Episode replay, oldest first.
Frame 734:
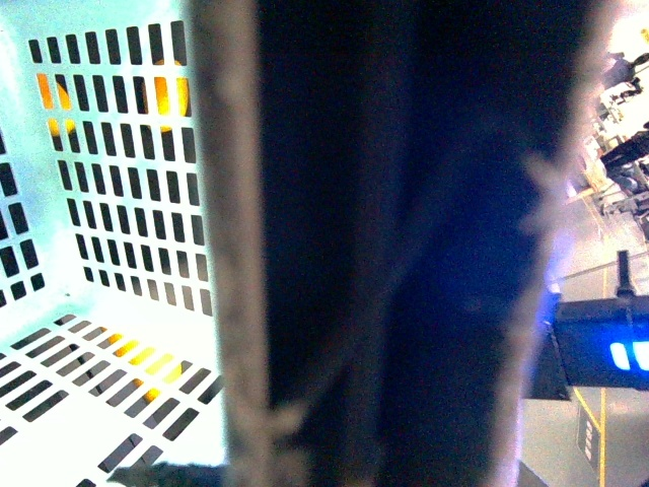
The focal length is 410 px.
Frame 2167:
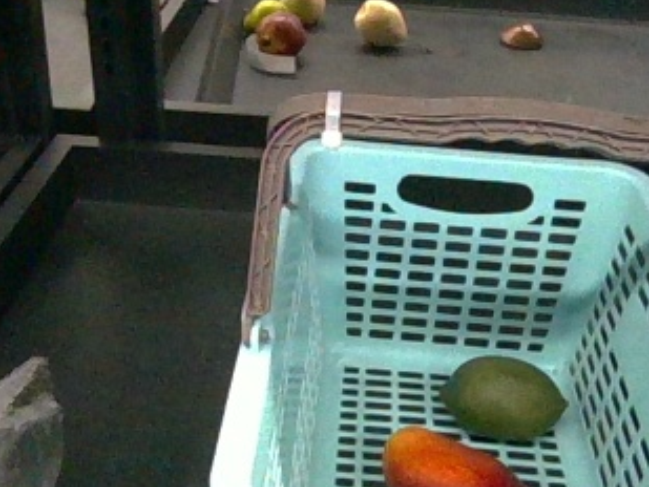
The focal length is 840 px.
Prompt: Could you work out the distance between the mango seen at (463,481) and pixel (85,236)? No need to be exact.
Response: about 21 inches

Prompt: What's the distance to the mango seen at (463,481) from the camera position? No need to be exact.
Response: about 21 inches

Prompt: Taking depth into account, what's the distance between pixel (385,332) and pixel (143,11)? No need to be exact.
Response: about 17 inches

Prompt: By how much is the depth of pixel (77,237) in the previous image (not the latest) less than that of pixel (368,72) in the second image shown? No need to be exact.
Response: 41 inches

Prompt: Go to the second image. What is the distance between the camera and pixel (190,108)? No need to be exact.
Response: about 40 inches

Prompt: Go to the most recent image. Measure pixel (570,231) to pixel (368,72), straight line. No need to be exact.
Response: about 29 inches

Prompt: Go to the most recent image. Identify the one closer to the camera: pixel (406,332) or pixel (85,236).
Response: pixel (406,332)

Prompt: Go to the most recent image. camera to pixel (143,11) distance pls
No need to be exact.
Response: about 35 inches

